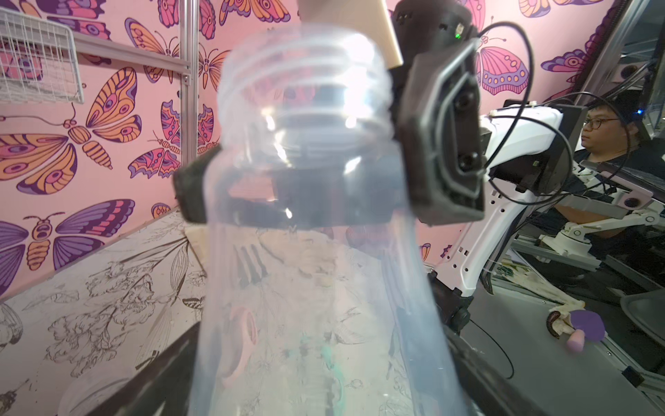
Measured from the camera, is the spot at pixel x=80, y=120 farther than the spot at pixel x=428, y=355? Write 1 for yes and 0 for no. 1
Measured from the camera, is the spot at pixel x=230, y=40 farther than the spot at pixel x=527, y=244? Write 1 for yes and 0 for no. 0
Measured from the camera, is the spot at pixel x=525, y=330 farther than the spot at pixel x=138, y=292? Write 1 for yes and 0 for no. 1
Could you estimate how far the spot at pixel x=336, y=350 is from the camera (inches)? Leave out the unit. 2.4
